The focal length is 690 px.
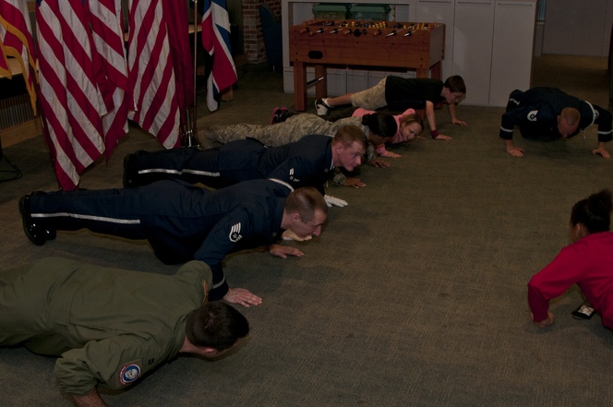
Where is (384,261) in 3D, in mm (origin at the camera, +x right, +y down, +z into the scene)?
(487, 362, 4314)

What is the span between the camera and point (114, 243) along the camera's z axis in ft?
15.1

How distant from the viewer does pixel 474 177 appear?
19.2ft

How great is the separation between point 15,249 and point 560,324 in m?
3.36

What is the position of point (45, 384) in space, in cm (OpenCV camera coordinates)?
(-118, 82, 316)

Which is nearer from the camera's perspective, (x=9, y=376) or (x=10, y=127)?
(x=9, y=376)

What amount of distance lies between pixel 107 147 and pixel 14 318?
285 centimetres

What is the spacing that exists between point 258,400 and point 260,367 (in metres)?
0.25

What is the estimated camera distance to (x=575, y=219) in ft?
11.7

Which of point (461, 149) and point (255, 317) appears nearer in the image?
point (255, 317)

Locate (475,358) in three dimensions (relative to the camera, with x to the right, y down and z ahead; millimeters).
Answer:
(815, 746, 3316)

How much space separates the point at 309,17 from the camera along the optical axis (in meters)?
9.41

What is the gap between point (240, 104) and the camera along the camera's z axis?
853 centimetres

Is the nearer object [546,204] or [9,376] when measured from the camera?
[9,376]

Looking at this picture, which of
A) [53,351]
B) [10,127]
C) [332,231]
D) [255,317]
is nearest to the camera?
[53,351]

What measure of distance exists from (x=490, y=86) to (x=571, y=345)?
550cm

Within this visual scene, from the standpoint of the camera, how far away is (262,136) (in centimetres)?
564

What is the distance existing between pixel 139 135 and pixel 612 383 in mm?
5375

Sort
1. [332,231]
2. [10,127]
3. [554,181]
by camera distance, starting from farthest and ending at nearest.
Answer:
[10,127] > [554,181] > [332,231]

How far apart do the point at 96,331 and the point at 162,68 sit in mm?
3205

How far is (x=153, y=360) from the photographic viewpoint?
2.81 m

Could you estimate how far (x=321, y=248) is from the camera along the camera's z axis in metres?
4.50

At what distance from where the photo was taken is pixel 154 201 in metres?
3.96
